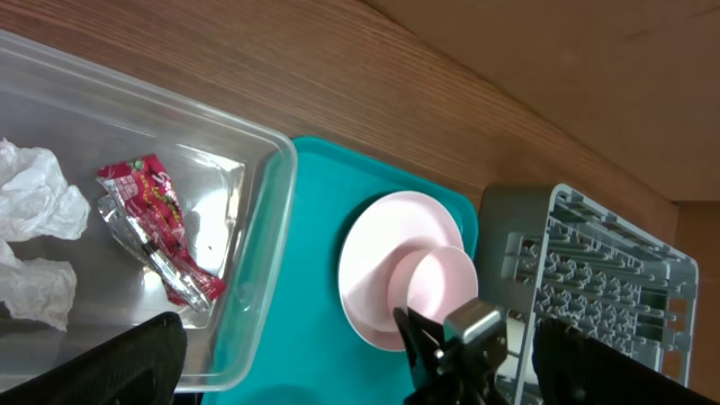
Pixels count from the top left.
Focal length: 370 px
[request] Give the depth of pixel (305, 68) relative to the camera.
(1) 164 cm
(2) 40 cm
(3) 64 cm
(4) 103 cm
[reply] 2
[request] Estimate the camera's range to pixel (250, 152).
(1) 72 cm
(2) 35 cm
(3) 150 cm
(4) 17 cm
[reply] 2
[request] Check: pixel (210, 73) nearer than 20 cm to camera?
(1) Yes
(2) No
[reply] 2
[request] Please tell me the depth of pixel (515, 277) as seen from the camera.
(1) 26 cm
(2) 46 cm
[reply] 2
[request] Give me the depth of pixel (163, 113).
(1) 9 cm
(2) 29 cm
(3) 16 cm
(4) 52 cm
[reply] 2
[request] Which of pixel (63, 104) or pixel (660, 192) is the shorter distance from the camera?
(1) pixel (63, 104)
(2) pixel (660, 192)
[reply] 1
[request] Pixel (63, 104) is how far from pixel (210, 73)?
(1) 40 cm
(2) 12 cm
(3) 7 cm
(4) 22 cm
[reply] 2
